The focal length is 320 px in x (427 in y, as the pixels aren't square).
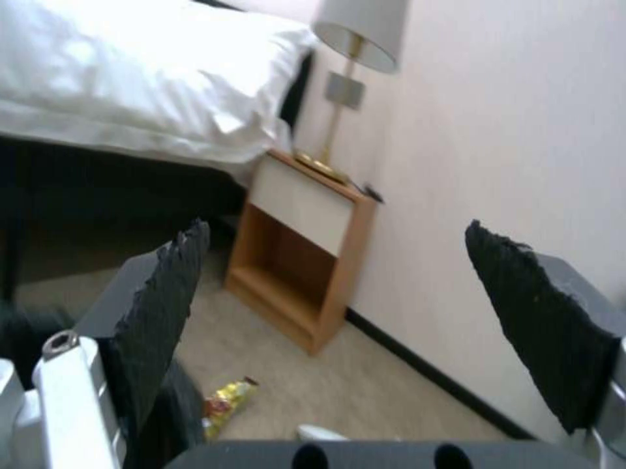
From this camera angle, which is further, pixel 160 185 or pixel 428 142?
pixel 428 142

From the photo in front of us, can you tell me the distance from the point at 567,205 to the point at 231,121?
3.729 ft

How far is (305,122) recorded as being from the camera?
1.48 meters

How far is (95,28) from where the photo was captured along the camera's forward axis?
0.61m

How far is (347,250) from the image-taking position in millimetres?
1065

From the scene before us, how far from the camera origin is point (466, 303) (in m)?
1.21

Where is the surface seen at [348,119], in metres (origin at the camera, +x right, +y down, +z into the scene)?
(0.158, -0.380, 1.397)

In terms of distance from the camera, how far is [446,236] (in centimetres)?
123.8

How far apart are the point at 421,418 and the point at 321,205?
2.036ft

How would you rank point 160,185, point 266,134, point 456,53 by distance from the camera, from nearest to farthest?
point 160,185 < point 266,134 < point 456,53

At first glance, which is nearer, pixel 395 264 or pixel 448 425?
pixel 448 425

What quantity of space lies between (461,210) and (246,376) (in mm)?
908

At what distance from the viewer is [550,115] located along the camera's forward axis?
1.10 metres

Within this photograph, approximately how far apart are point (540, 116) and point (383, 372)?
34.99 inches

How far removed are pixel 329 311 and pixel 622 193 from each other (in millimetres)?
994

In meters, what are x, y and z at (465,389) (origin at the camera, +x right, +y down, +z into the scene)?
(0.589, 0.450, 1.208)

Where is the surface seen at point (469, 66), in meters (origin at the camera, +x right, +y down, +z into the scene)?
(0.599, -0.480, 1.201)

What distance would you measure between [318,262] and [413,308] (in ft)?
1.34

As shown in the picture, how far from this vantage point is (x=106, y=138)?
0.67 metres

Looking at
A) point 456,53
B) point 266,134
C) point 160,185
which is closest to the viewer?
point 160,185

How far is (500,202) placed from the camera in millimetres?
1163

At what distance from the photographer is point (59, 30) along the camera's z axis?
1.829ft

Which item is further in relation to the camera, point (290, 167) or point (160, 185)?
point (290, 167)
